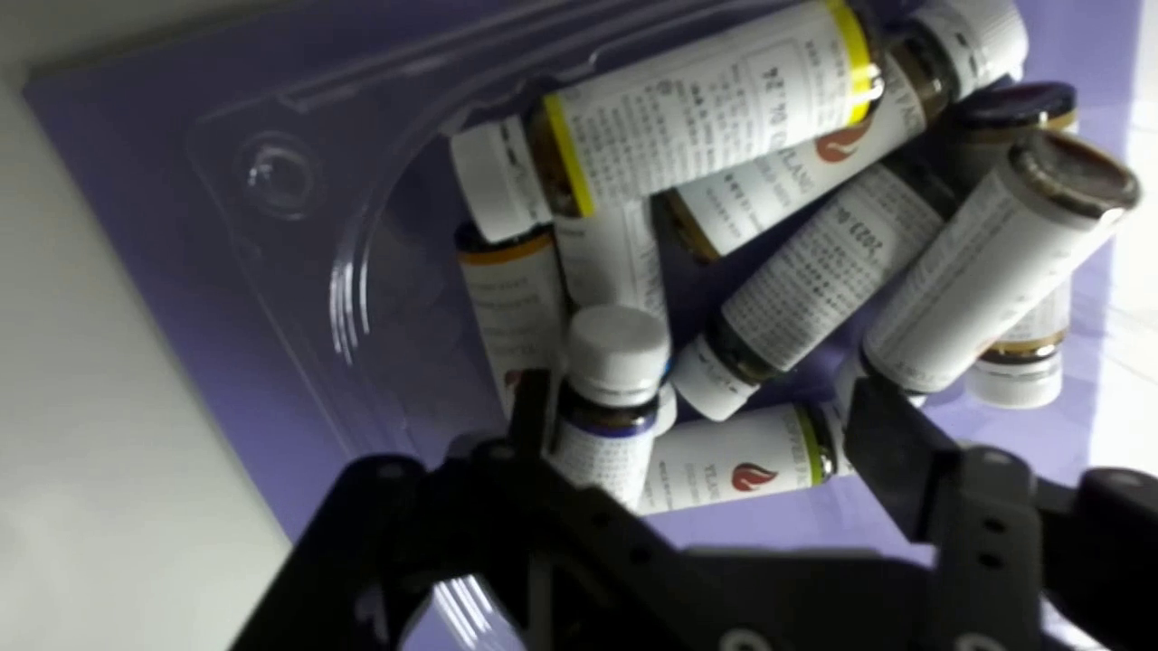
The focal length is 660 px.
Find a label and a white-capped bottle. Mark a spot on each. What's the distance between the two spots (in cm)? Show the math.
Label: at (762, 87), depth ≈ 11.3 cm
White-capped bottle: at (617, 340), depth ≈ 14.4 cm
Offset in the image plane ≈ 5.0 cm
Depth offset = 14.4 − 11.3 = 3.1 cm
Distance = √(offset in the image plane² + depth offset²) = √(5.0² + 3.1²) = 5.9 cm
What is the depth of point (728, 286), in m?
0.17
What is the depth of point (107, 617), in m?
0.25
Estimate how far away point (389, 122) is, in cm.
16.3
